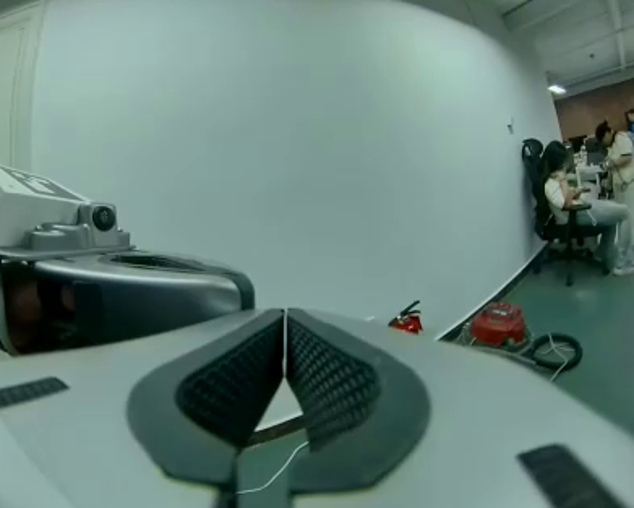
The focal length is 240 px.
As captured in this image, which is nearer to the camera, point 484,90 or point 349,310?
point 349,310

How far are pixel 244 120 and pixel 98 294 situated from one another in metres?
0.879

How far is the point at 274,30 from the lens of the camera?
734 mm

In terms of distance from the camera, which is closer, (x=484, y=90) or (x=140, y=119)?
(x=140, y=119)

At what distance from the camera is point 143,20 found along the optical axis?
504 mm

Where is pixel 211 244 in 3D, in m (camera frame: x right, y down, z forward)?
(-0.367, -0.023, 0.814)

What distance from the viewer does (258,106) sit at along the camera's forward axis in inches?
30.77

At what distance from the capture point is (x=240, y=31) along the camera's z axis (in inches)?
26.73

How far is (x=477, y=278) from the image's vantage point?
1.546 meters

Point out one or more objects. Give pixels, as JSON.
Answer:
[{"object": "vacuum", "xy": [501, 323]}]

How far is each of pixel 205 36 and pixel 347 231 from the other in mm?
999

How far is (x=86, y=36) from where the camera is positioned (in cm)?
42.4

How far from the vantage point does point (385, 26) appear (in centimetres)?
96.1

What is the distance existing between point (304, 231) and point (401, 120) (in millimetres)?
753

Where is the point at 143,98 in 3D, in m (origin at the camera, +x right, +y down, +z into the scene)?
(-0.605, -0.514, 0.599)

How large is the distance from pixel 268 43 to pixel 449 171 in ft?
3.872

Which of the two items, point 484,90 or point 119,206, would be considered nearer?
point 119,206

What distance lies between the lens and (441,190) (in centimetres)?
127.0
